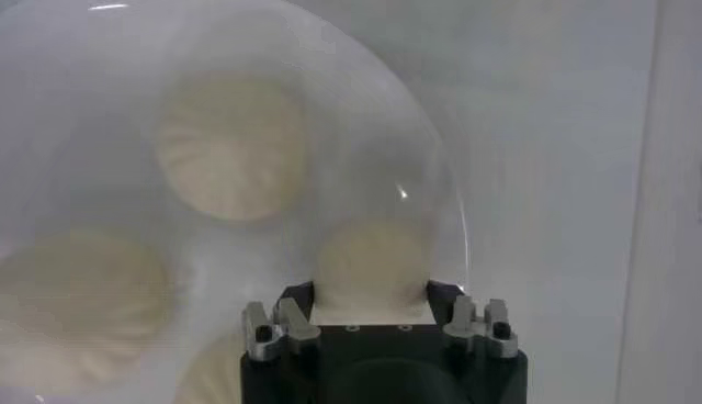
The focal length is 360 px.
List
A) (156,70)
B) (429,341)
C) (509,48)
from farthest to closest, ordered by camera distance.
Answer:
(509,48)
(156,70)
(429,341)

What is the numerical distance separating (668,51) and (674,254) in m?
0.181

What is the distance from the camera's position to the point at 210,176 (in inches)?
7.96

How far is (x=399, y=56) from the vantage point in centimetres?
24.3

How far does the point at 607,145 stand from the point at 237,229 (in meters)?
0.305

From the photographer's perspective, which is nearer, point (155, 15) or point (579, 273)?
point (155, 15)

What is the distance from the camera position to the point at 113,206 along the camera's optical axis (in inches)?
7.57

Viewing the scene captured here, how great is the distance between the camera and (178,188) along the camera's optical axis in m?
0.200

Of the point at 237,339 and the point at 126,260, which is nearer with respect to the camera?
the point at 126,260

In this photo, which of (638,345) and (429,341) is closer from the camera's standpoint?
(429,341)

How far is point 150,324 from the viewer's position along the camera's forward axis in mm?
198

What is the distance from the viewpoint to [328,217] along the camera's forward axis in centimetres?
23.0

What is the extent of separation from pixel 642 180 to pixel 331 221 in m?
0.285

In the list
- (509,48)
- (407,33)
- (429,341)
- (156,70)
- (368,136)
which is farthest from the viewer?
(509,48)

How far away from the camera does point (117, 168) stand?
19.1cm

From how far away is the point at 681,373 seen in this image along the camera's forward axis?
34.0cm

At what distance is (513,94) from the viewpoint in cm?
27.2

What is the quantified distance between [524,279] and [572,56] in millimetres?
182

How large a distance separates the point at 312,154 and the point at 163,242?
98mm

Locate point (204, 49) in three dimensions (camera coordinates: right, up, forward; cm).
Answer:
(-7.9, 8.4, 19.0)

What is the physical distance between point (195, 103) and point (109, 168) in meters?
0.057

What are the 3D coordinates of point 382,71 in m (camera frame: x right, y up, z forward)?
(0.017, 0.080, 0.210)

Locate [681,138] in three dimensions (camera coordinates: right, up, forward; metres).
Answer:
(0.295, 0.063, 0.321)
